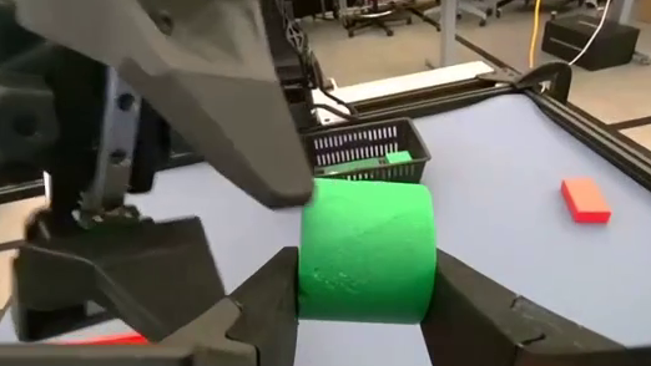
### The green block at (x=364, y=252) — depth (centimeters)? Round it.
9 cm

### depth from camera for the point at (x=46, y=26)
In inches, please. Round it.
3 in

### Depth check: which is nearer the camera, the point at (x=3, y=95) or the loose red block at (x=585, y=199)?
the point at (x=3, y=95)

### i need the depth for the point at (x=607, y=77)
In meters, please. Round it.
2.42 m

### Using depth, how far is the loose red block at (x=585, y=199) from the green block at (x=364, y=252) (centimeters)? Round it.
42 cm

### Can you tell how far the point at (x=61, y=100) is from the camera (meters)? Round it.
0.11 m

